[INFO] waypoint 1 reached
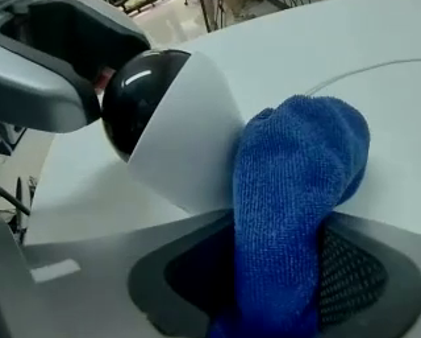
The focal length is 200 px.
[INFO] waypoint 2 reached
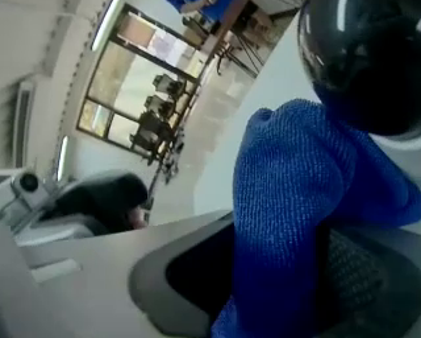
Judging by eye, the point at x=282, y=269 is 0.074 m from the camera.
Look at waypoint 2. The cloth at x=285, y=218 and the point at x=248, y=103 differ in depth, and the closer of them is the cloth at x=285, y=218.
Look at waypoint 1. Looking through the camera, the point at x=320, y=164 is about 0.079 m away.
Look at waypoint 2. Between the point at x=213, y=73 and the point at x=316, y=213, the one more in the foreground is the point at x=316, y=213.
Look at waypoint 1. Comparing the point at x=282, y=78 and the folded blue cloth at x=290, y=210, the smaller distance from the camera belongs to the folded blue cloth at x=290, y=210.
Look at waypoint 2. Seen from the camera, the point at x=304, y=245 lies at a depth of 0.073 m.
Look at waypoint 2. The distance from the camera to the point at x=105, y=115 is 4.804 m.
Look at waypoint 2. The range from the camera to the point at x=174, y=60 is 4.346 m.
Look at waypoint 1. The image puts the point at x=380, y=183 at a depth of 0.113 m.
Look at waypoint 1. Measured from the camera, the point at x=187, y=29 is 2.127 m away.
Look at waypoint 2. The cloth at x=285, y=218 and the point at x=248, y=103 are 0.232 m apart.
